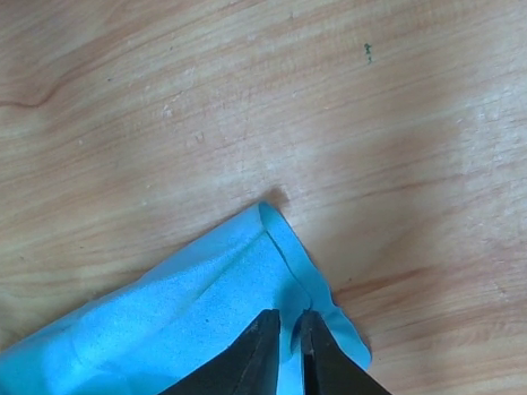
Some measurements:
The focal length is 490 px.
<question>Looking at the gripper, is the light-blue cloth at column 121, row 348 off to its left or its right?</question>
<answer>left</answer>
